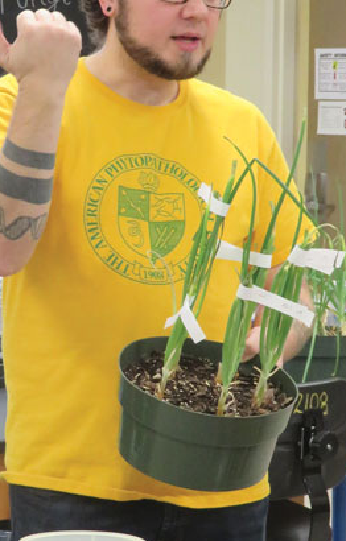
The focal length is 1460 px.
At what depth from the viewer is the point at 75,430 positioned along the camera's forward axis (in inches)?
73.4

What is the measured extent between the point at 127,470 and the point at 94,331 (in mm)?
182

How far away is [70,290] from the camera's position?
6.11 feet

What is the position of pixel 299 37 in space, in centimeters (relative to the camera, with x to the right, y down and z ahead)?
(55, -102, 649)

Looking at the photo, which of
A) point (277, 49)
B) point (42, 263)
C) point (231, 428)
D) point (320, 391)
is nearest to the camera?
point (231, 428)

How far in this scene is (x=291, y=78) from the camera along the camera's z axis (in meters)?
6.43

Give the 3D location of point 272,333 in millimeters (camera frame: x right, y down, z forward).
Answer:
(108, 68, 1580)

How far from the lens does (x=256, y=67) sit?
6421 millimetres

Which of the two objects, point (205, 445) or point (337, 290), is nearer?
point (205, 445)

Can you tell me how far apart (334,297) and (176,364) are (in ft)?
4.85

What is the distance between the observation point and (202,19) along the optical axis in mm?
1889

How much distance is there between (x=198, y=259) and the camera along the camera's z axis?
5.37ft

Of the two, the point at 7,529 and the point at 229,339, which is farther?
the point at 7,529

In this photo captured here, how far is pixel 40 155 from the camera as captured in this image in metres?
1.67

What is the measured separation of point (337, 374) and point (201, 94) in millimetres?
1163

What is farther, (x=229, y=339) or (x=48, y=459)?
(x=48, y=459)

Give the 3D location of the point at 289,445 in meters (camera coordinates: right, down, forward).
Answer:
(0.21, 0.32, 2.63)

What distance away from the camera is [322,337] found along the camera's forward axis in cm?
299

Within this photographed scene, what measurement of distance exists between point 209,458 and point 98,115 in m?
0.57

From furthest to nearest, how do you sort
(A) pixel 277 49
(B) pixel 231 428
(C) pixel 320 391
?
(A) pixel 277 49, (C) pixel 320 391, (B) pixel 231 428

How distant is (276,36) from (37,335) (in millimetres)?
4660

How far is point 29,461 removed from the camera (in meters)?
1.90

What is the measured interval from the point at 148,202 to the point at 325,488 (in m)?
0.96
